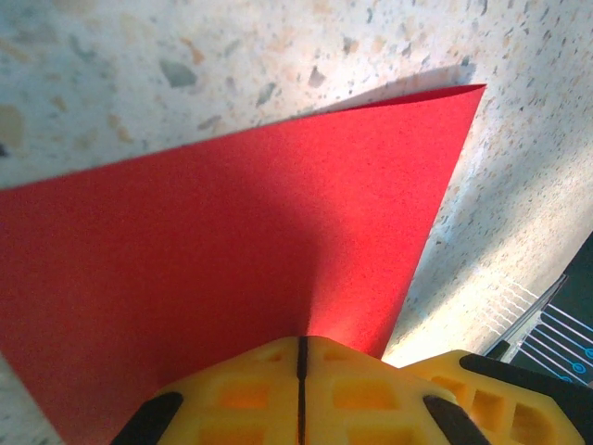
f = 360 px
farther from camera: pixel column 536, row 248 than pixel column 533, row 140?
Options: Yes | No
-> Yes
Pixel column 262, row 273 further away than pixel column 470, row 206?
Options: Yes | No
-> No
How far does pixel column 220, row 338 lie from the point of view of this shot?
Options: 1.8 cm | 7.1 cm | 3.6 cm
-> 7.1 cm
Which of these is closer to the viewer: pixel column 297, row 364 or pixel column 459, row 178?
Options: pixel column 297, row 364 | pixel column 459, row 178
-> pixel column 297, row 364
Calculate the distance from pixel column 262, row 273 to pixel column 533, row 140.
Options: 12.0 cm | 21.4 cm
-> 12.0 cm
